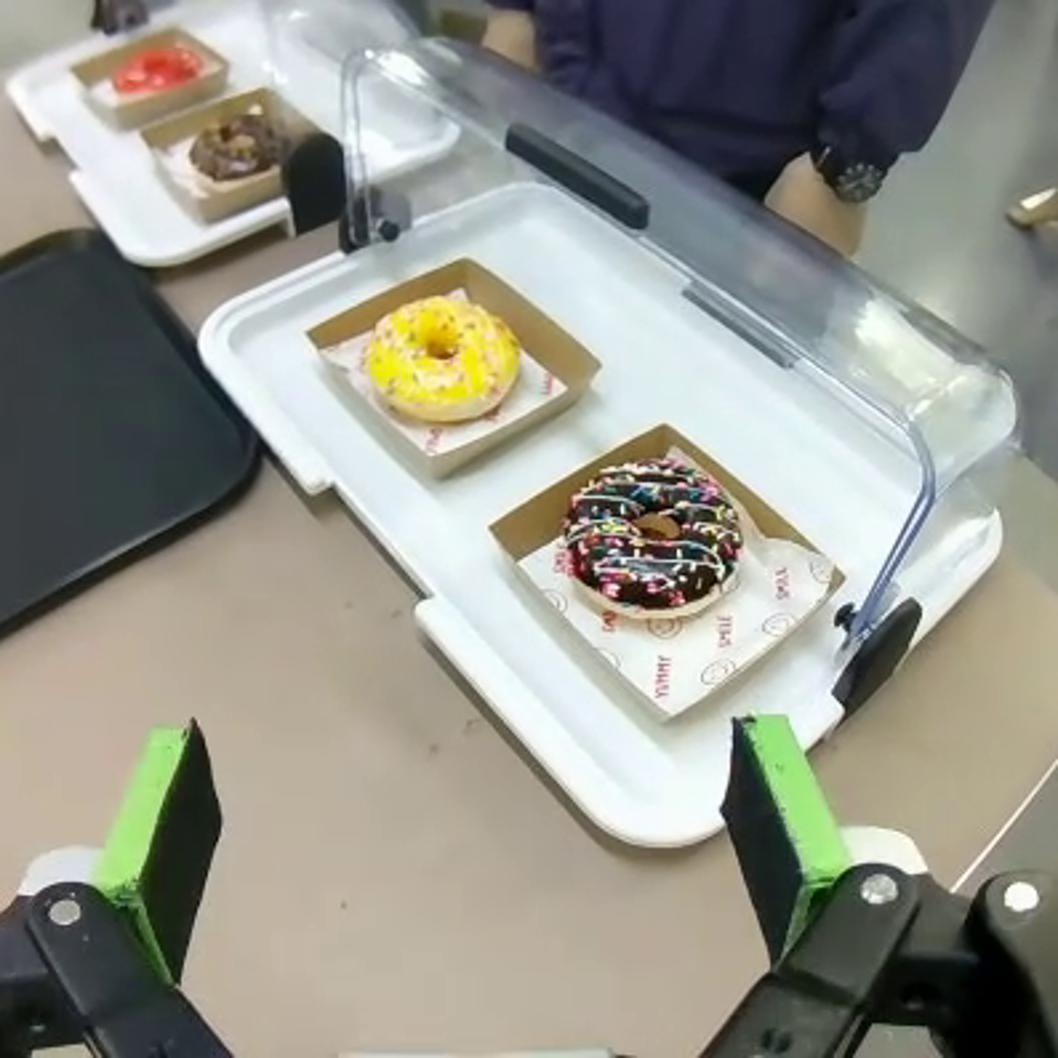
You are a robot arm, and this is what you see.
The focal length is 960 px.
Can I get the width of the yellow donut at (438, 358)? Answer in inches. Approximately 3.6 inches.
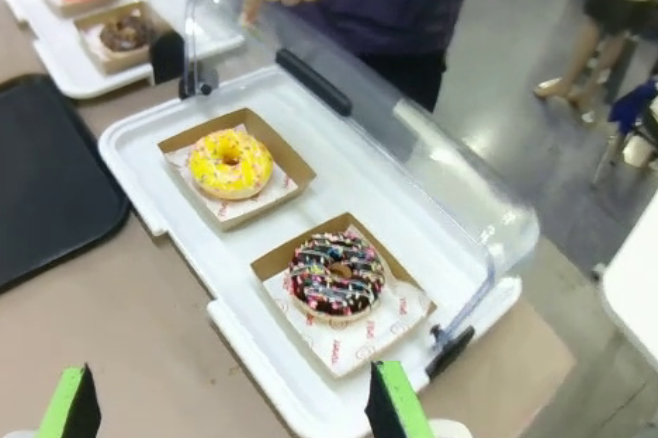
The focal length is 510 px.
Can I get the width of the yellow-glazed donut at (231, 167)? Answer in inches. Approximately 3.6 inches.
